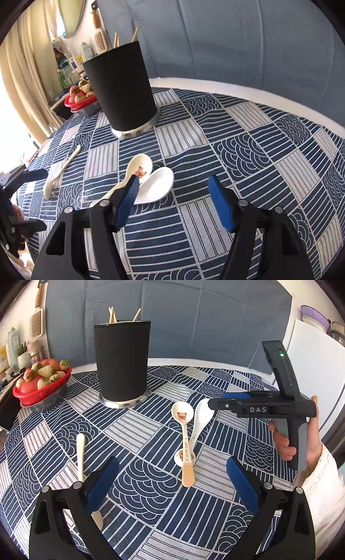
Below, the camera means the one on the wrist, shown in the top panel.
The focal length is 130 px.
Operator: How far into the scene is the white spoon @ (155, 185), counting from the camera in inches? Tell me briefly.
Robot: Measured from the camera, the white spoon @ (155, 185) is 5.8 in away.
Operator: How far into the scene is the black holder @ (121, 90), counting from the camera in inches? Tell me briefly.
Robot: Measured from the camera, the black holder @ (121, 90) is 7.3 in away.
Operator: How far into the scene is the spot at (128, 250), counting from the camera in inches? Tell me briefly.
Robot: Measured from the camera, the spot at (128, 250) is 4.3 in away.
Operator: How far into the scene is the spot at (150, 256), counting from the camera in inches? Tell me briefly.
Robot: Measured from the camera, the spot at (150, 256) is 4.1 in away.
Operator: How far into the scene is the spot at (260, 50), counting from the camera in inches? Tell me briefly.
Robot: Measured from the camera, the spot at (260, 50) is 7.8 in away.
Operator: How far into the scene is the spot at (78, 137), counting from the camera in inches? Tell me briefly.
Robot: Measured from the camera, the spot at (78, 137) is 11.0 in away.
